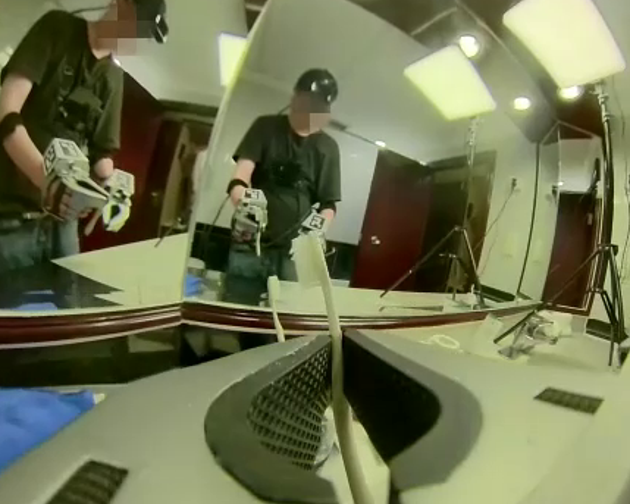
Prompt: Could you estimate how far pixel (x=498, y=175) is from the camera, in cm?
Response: 132.6cm

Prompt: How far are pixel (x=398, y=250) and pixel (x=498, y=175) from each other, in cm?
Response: 112.2cm

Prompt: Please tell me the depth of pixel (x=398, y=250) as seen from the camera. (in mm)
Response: 2083mm

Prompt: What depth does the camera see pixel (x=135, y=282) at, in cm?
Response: 27.1cm

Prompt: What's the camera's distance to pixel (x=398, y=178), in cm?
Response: 197.5cm

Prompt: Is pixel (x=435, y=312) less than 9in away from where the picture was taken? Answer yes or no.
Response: no

